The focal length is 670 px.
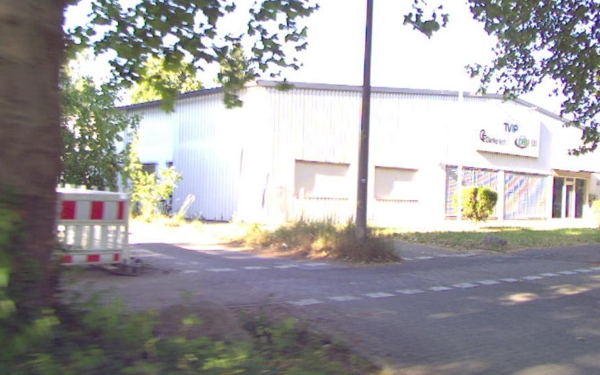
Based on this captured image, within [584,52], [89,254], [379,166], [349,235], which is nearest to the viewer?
[89,254]

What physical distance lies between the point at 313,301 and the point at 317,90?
1722cm

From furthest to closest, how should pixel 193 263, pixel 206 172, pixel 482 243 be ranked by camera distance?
pixel 206 172
pixel 482 243
pixel 193 263

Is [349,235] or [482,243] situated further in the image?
[482,243]

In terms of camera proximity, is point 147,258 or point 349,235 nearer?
point 147,258

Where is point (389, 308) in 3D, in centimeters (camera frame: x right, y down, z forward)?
(112, 146, 852)

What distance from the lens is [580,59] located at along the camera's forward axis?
17.5 meters

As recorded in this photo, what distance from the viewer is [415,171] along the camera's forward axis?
96.9 feet

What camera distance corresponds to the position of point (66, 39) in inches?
163

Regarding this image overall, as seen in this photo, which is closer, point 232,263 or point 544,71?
point 232,263

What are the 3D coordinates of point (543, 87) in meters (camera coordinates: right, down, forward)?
(6.67, -2.62, 19.28)

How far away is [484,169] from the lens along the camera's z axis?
33228mm

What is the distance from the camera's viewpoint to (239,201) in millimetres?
16890

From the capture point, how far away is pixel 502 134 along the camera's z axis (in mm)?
34125

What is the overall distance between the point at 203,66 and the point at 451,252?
29.9ft

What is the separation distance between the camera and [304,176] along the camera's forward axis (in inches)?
973

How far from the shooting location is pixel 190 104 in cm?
2639

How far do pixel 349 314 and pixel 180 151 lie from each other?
19.8 meters

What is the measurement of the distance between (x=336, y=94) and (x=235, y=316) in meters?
19.2

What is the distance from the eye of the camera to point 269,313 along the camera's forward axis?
24.5 ft

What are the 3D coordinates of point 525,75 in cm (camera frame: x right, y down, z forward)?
(669, -320, 2081)

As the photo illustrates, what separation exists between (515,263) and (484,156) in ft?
64.3

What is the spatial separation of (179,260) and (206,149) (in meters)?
14.2
